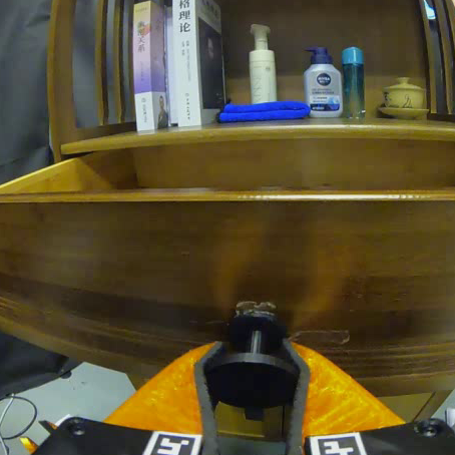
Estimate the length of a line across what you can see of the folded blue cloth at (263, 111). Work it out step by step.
True size ≈ 13.3 cm
Opposite edges: (218, 114), (309, 109)
Apparent size = √((309 - 218)² + (114 - 109)²) = 91 px
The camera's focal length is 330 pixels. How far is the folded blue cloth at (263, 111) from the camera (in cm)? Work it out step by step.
Distance from the camera = focal length × true size / apparent size = 330 × 13.3 / 91 = 48.2 cm
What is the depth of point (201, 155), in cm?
42.2
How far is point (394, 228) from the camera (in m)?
0.116
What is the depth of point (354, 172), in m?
0.403
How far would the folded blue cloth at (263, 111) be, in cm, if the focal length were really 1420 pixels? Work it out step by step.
Distance from the camera = focal length × true size / apparent size = 1420 × 13.3 / 91 = 207.5 cm
